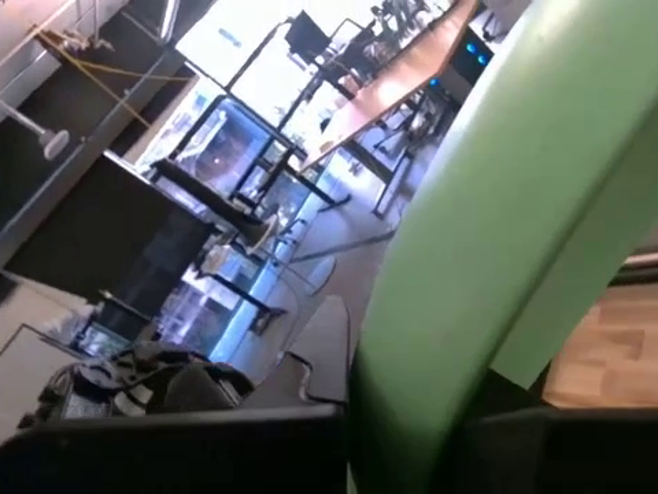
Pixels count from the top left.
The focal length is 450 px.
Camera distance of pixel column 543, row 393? 511 millimeters.
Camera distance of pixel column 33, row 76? 3395 millimeters.
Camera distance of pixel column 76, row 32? 3424 millimeters.
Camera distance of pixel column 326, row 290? 3323 millimeters.
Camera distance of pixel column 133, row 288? 3349 millimeters.
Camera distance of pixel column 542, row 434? 36 millimeters.
